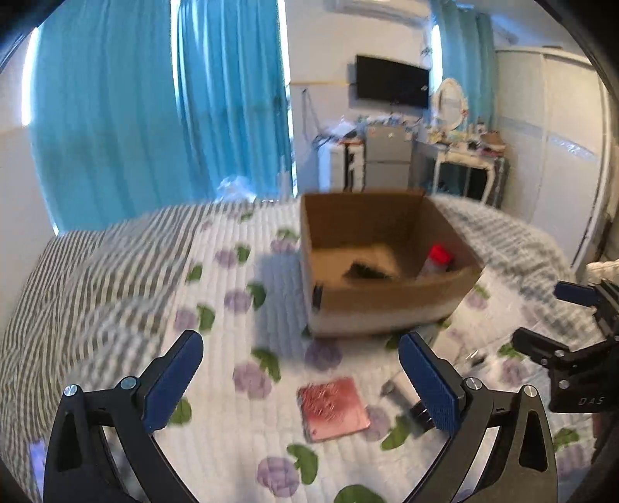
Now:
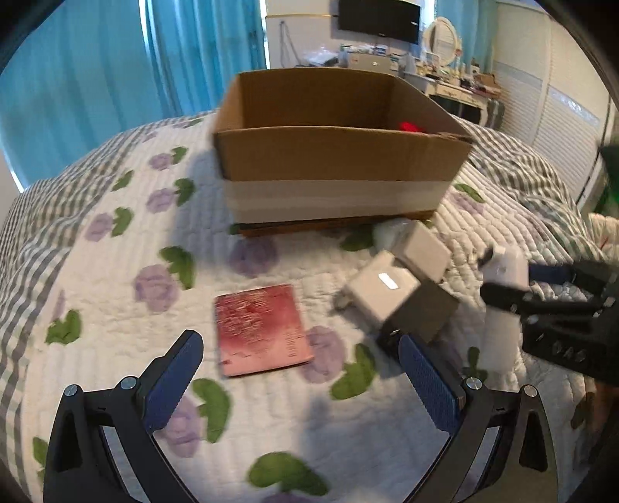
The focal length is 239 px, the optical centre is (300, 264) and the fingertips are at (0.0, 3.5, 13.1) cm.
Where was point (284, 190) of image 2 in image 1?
[355, 320]
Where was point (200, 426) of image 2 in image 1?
[298, 475]
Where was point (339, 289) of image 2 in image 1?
[385, 380]
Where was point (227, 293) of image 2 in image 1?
[307, 383]
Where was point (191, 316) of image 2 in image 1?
[283, 401]
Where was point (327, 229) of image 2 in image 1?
[375, 335]
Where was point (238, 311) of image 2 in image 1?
[318, 397]
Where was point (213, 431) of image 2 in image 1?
[307, 477]
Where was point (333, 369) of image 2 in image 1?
[382, 432]
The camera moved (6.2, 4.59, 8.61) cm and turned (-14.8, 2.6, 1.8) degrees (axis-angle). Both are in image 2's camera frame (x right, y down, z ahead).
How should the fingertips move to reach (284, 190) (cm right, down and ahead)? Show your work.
In image 1: (355, 320)
Lens distortion: small
Without the rotation = (355, 320) rotated by (14.8, -2.6, -1.8) degrees = (343, 256)
Shift in y = 256 - 190 = 66 px
Pixels from centre = 256 - 264 = -8 px
Depth = (focal length * move down - pixels from centre * move ahead) / shift = (239 * 4.59 - (-8) * 8.61) / 66 = (1097.01 - (-68.88)) / 66 = 1165.89 / 66 = 17.7 cm
Right of the camera ~ -1.2 cm
Down from the camera ~ -5.7 cm
From the fingertips = (right, down, depth) - fingertips = (-1.2, -5.7, 17.7) - (0.0, 3.5, 13.1) = (-1.2, -9.2, 4.6) cm
Would closing now pinch that exact spot? no
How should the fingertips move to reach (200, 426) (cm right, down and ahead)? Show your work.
In image 1: (298, 475)
Lens distortion: too large to triangulate
Depth ~ 12.5 cm
Right of the camera ~ -6.8 cm
Down from the camera ~ 11.0 cm
From the fingertips = (right, down, depth) - fingertips = (-6.8, 11.0, 12.5) - (0.0, 3.5, 13.1) = (-6.8, 7.5, -0.6) cm
Would closing now pinch that exact spot? no
